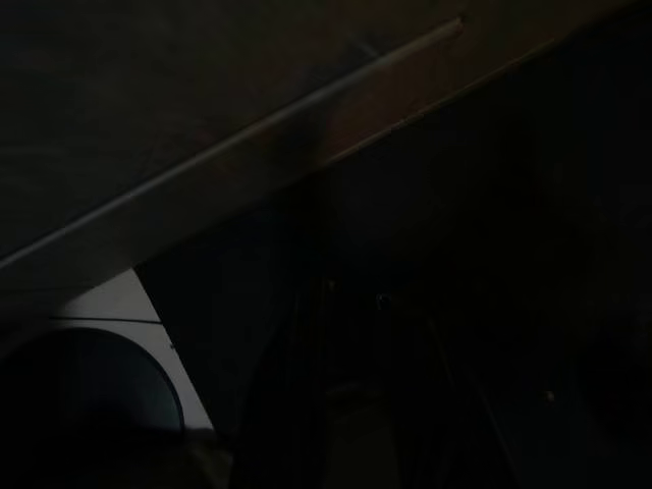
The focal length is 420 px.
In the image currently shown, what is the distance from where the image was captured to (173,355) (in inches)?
26.57

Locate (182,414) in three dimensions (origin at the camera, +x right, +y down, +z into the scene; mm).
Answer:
(-237, 283, 670)

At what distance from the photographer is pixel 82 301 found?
0.675 metres

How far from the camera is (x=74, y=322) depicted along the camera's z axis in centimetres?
67.2

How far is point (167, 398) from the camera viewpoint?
0.665 meters

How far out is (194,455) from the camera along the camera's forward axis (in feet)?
2.009

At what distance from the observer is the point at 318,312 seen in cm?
9.4

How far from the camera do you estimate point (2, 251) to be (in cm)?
32.2

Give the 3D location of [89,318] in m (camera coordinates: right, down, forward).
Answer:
(-0.392, 0.127, 0.673)

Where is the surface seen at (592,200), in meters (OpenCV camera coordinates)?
(0.434, -0.067, 0.670)

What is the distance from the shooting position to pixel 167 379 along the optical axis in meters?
0.672

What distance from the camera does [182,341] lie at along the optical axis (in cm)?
67.3
